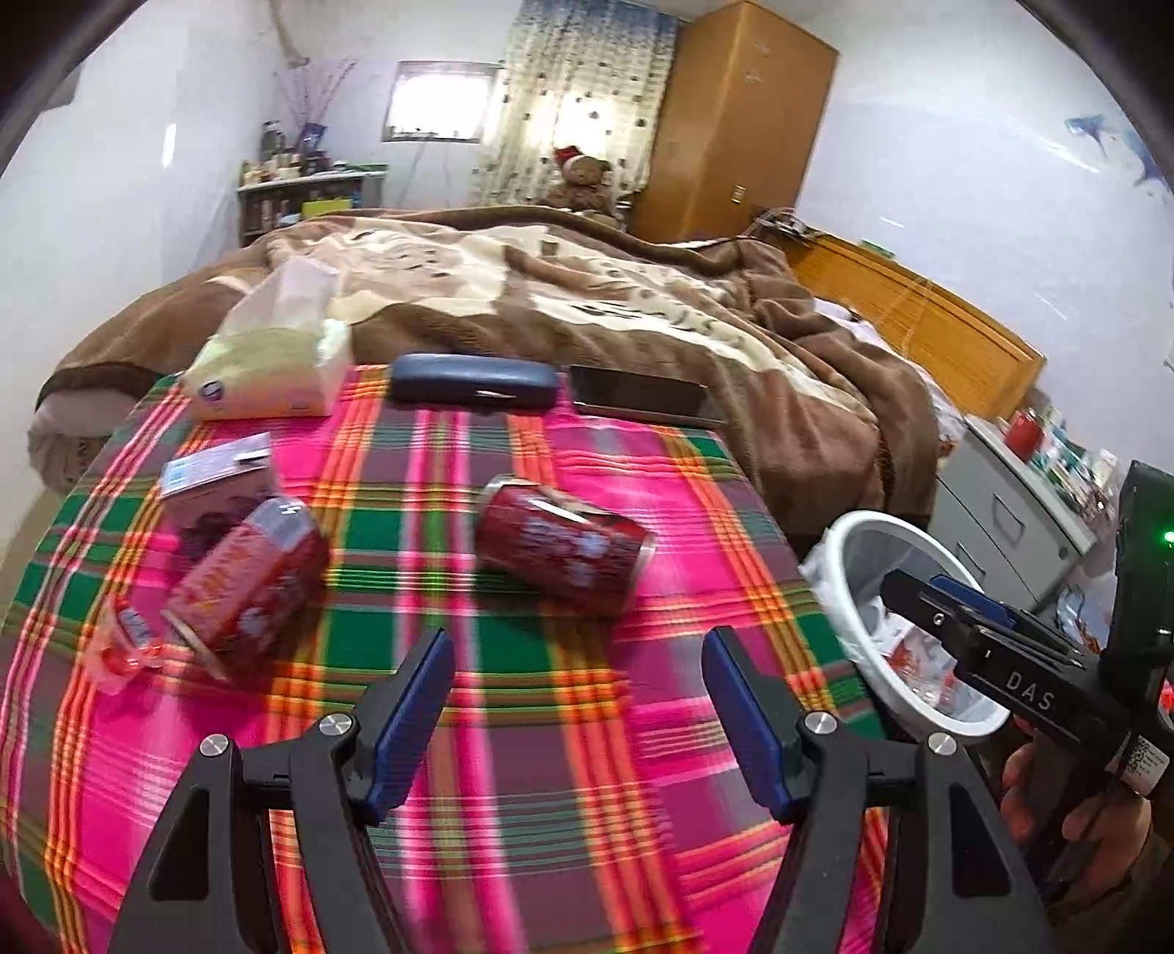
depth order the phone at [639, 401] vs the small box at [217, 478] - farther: the phone
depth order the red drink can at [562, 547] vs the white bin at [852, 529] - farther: the white bin
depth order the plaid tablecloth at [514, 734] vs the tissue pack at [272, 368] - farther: the tissue pack
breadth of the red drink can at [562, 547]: 5 cm
